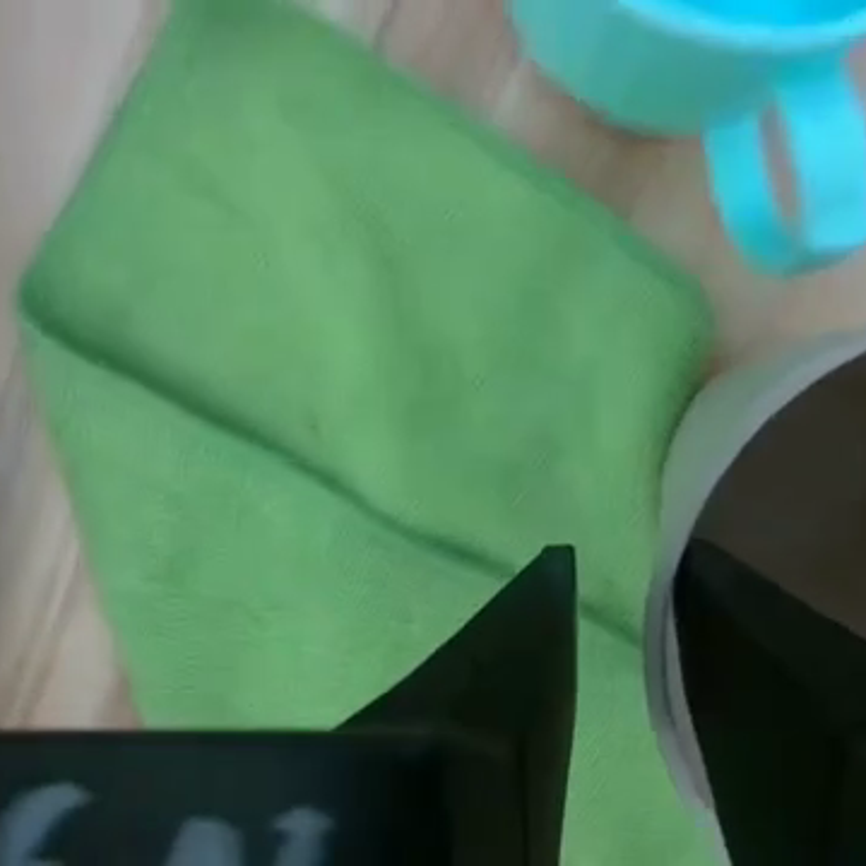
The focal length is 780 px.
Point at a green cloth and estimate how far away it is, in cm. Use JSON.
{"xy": [366, 347], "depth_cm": 19.9}
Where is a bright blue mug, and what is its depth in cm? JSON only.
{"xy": [681, 68], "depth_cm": 13.7}
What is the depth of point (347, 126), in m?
0.190
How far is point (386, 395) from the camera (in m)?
0.201
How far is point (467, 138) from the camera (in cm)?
19.3
